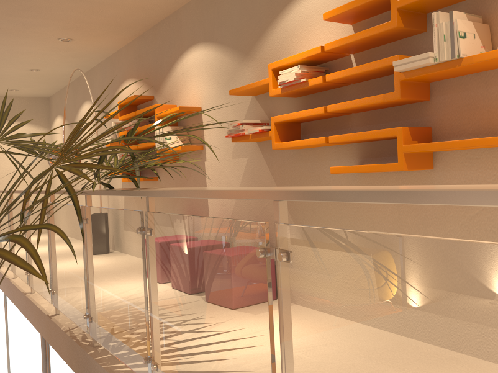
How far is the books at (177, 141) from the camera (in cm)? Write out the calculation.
Endpoints: (165, 143), (190, 139)
Real span ≈ 23.7 cm
Span in pixels = √((190 − 165)² + (143 − 139)²) = 25 px
Focal length ≈ 550 px
Distance = focal length × real span ÷ span in pixels = 550 × 23.7 ÷ 25 = 521.4 cm
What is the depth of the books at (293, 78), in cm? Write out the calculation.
Endpoints: (277, 81), (317, 73)
Real span ≈ 26.2 cm
Span in pixels = √((317 − 277)² + (81 − 73)²) = 41 px
Distance = focal length × real span ÷ span in pixels = 550 × 26.2 ÷ 41 = 351.5 cm
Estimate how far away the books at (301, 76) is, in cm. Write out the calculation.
Endpoints: (277, 78), (325, 73)
Real span ≈ 30.4 cm
Span in pixels = √((325 − 277)² + (78 − 73)²) = 48 px
Distance = focal length × real span ÷ span in pixels = 550 × 30.4 ÷ 48 = 348.3 cm
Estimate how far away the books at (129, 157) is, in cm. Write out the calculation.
Endpoints: (118, 158), (143, 158)
Real span ≈ 28.3 cm
Span in pixels = 143 − 118 = 25 px
Distance = focal length × real span ÷ span in pixels = 550 × 28.3 ÷ 25 = 622.6 cm
